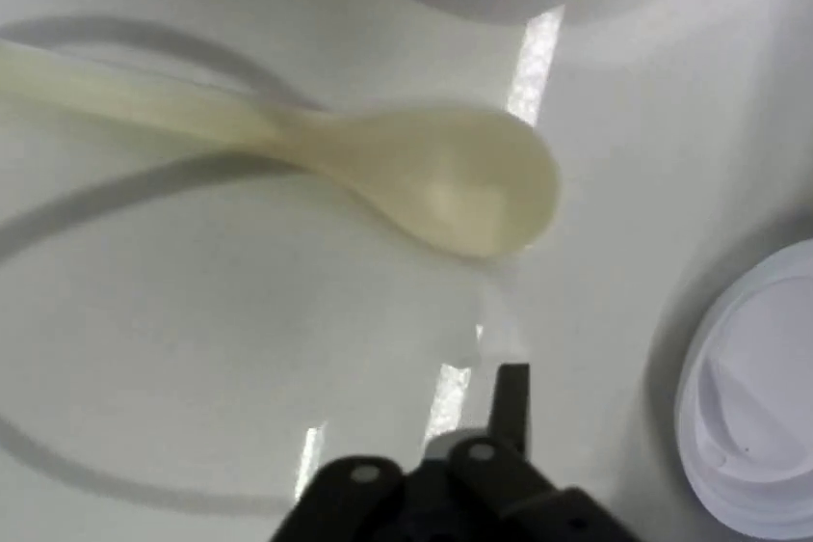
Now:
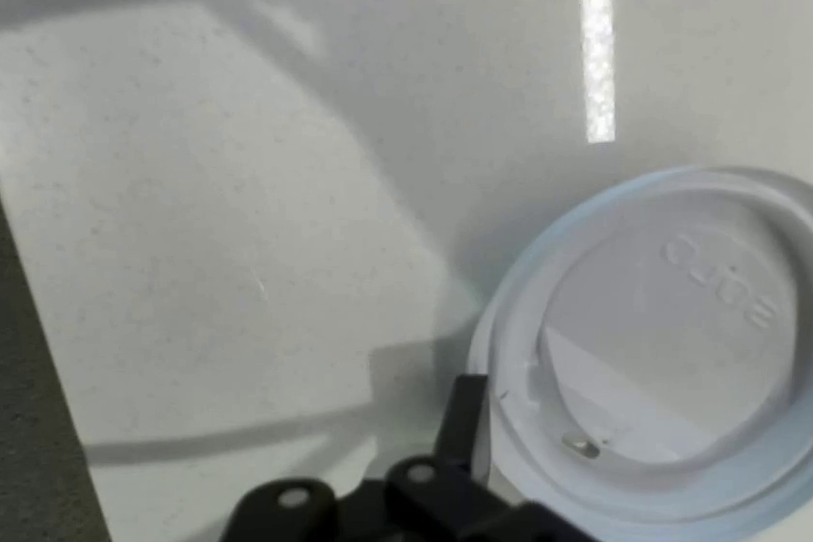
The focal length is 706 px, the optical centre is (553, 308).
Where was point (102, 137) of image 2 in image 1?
out of view
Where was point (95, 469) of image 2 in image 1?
out of view
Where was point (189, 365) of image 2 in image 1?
out of view
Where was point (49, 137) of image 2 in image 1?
out of view
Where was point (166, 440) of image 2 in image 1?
out of view
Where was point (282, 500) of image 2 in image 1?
on the gripper
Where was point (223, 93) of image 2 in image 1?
out of view
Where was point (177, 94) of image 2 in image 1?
out of view
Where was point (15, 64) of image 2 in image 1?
out of view
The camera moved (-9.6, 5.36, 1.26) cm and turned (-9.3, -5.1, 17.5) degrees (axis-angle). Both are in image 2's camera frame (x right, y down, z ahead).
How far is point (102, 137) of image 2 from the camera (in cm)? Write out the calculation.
Same point in image 1: out of view, so can't triangulate
Depth ≈ 13.1 cm
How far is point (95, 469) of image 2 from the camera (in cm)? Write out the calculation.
Same point in image 1: out of view, so can't triangulate
Depth ≈ 15.0 cm
